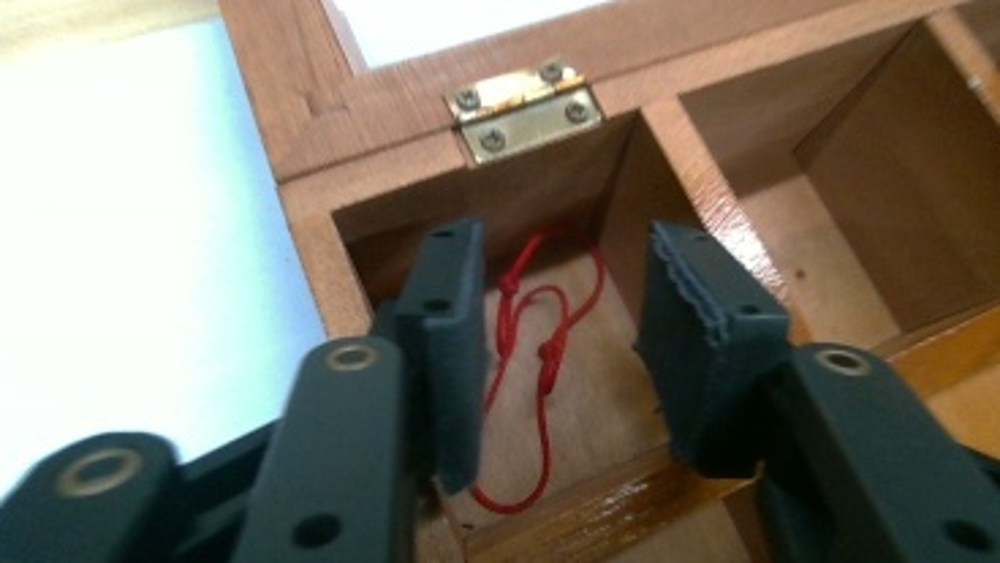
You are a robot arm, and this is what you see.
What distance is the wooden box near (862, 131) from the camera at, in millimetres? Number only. 139
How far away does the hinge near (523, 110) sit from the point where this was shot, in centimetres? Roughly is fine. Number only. 10
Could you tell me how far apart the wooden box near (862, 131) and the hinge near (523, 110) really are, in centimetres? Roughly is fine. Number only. 9
